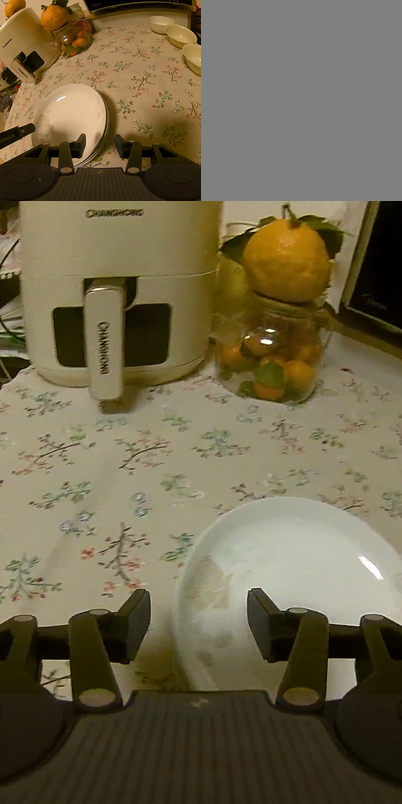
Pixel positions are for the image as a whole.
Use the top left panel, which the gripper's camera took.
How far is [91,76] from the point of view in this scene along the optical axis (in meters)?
0.312

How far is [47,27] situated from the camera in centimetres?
29.9

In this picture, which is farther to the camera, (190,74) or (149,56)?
(149,56)

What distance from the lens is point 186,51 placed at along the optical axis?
217 mm

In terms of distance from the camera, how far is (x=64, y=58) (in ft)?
1.353

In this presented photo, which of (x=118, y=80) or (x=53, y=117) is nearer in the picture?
(x=53, y=117)

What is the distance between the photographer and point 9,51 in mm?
299

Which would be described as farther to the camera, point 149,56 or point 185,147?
point 149,56

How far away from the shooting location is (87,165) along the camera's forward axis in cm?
18.8

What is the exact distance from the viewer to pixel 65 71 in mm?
369

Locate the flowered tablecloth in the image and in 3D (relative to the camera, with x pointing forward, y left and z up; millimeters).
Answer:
[138,74], at (265, -93, 65)

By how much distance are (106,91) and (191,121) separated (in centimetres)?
19.9

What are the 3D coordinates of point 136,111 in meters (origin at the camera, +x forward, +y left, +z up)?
(0.218, -0.071, -0.022)

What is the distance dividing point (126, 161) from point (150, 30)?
46.2 centimetres

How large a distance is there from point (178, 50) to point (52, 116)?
1.308 ft

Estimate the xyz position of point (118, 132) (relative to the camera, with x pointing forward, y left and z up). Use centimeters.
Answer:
(20.7, -3.3, -6.0)

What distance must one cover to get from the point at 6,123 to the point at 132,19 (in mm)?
721

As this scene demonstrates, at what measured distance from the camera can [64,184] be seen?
41 millimetres
